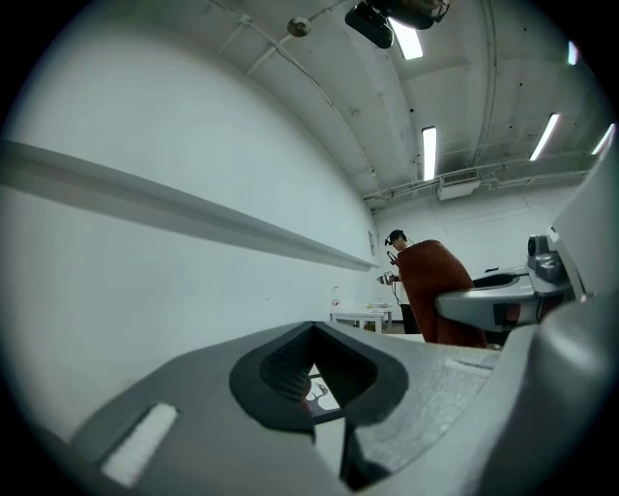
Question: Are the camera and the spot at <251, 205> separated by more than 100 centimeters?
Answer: No.

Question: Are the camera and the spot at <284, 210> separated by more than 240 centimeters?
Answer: No.

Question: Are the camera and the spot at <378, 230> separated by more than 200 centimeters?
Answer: Yes.

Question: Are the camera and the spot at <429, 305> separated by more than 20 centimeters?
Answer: No.

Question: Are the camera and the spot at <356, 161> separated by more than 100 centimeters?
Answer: Yes.

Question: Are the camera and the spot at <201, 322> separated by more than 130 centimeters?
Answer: No.

